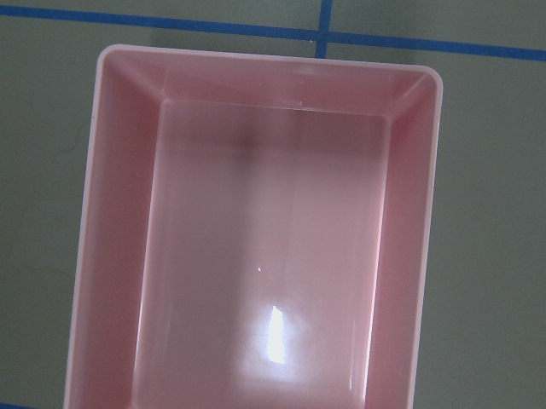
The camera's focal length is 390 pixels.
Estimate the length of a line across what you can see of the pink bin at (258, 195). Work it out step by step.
Real span ≈ 24.3 cm
Edges: (81, 223), (426, 253)
Span in the image = √((426 - 81)² + (253 - 223)²) = 346 px
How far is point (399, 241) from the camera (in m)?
0.317
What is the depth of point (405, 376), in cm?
27.4
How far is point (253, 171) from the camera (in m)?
0.374
